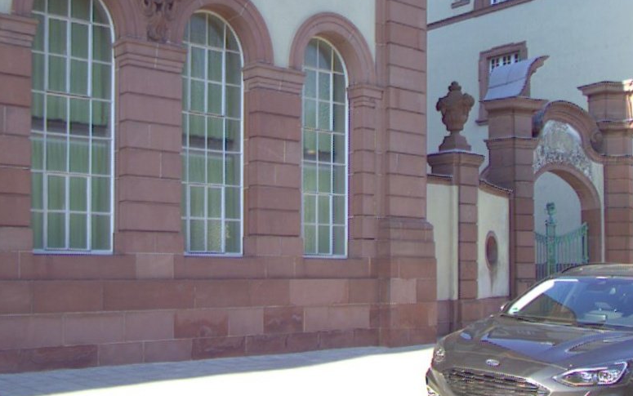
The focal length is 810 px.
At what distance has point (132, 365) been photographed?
32.8 ft

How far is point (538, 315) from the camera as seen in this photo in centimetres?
761

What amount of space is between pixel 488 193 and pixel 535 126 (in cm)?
295

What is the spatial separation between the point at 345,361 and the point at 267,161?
314 centimetres

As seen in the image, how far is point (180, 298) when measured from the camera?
1107 cm

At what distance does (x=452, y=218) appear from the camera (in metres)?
16.2

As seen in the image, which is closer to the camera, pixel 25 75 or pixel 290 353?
pixel 25 75

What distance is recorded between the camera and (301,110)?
1367cm

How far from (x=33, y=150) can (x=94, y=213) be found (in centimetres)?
120

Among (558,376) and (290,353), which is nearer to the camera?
(558,376)

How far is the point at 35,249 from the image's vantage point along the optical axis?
10002 millimetres

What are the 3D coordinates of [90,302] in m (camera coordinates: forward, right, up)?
(10.07, -2.90, -1.28)

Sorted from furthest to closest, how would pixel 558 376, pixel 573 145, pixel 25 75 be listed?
pixel 573 145, pixel 25 75, pixel 558 376

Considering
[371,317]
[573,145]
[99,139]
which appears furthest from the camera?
[573,145]

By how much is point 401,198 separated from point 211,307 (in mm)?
4340

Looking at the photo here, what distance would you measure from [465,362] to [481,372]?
0.18 metres

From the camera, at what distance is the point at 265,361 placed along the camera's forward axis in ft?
36.2

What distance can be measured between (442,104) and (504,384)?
10796 millimetres

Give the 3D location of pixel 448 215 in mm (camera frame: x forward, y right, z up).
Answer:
(16104, 2448, -348)

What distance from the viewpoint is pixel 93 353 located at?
10053 millimetres

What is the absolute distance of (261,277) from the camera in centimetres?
1211

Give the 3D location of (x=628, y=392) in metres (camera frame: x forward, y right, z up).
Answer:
(6.37, 2.26, -1.39)
